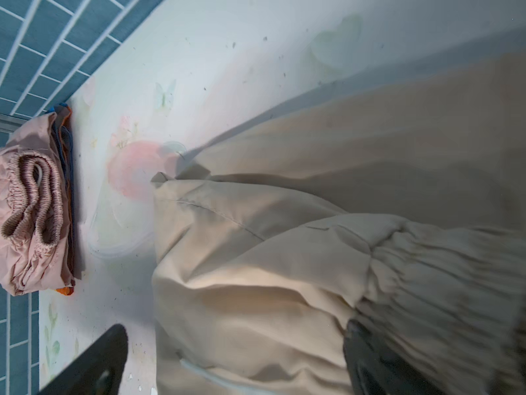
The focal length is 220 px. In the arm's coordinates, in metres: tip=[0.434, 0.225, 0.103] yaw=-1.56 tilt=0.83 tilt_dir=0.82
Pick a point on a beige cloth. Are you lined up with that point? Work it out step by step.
Beige cloth: pixel (28, 223)
Spot straight below the gripper: (306, 283)
Error right in the picture: about -0.429 m
Error up in the picture: about 0.044 m
Picture right, in the arm's axes = (cos(yaw), sin(yaw)) = (cos(-1.56), sin(-1.56)) = (0.011, -1.000)
Picture up, in the arm's axes = (-sin(yaw), cos(yaw)) = (1.000, 0.011)
Move = error right * picture right + error up * picture up = -0.429 * (0.011, -1.000) + 0.044 * (1.000, 0.011) = (0.039, 0.429) m
Target = tip + move = (0.434, 0.225) + (0.039, 0.429) = (0.473, 0.654) m
Length of the move = sqrt(0.039^2 + 0.429^2) = 0.431 m
Lined up (within 0.02 m)? 0.431 >= 0.02, so no
